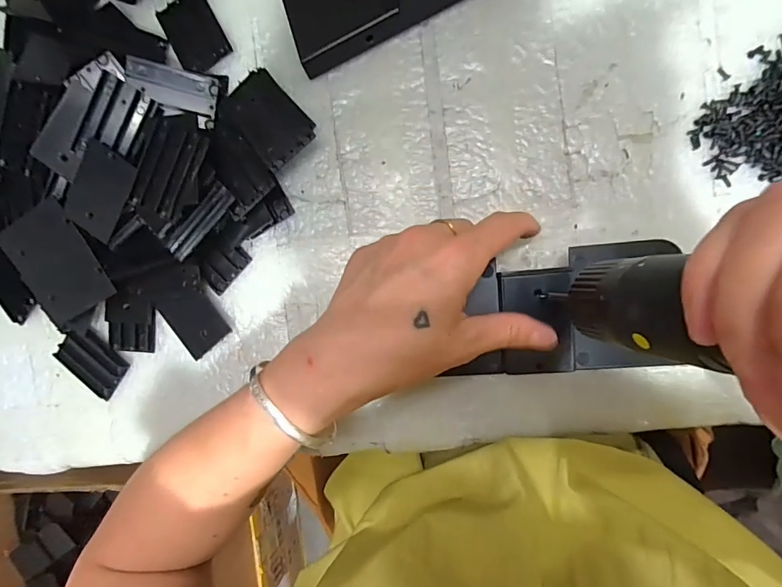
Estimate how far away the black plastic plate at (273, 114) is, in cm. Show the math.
Edges: (237, 86), (299, 153)
Physical span ≈ 5.9 cm
Apparent span = √((299 - 237)² + (153 - 86)²) = 91 px
Focal length ≈ 430 px
Depth = focal length × physical span / apparent span = 430 × 5.9 / 91 = 27.9 cm
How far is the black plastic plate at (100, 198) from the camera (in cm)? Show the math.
Edges: (116, 153), (82, 229)
Physical span ≈ 5.3 cm
Apparent span = √((116 - 82)² + (229 - 153)²) = 83 px
Depth = focal length × physical span / apparent span = 430 × 5.3 / 83 = 27.5 cm
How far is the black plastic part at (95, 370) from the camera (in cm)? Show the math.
Edges: (65, 335), (120, 384)
Physical span ≈ 5.5 cm
Apparent span = √((120 - 65)² + (384 - 335)²) = 74 px
Depth = focal length × physical span / apparent span = 430 × 5.5 / 74 = 32.0 cm
